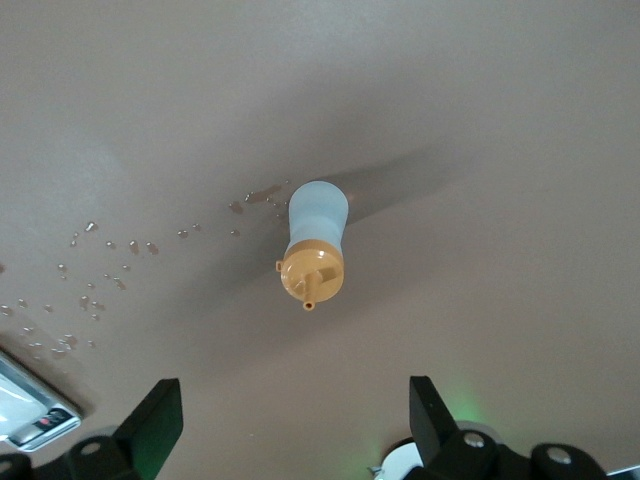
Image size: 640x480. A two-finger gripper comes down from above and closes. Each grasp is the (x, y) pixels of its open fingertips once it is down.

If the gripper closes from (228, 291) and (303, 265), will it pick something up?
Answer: No

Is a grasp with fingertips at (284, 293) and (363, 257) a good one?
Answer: Yes

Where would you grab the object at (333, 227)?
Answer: [[267, 253], [356, 261]]

